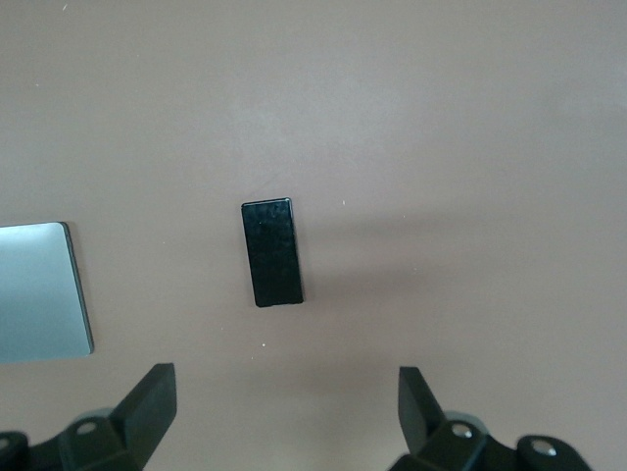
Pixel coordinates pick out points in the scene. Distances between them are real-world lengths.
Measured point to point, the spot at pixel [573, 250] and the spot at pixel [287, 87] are 0.48 metres apart.
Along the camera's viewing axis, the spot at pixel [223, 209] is 0.56 metres out.
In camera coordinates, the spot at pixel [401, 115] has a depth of 0.53 metres.
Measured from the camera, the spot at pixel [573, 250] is 0.55 metres away.
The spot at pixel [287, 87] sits 0.52 metres from the camera.
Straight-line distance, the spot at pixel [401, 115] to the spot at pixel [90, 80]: 0.44 metres.
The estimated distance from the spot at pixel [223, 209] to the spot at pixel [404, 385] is 0.46 metres.
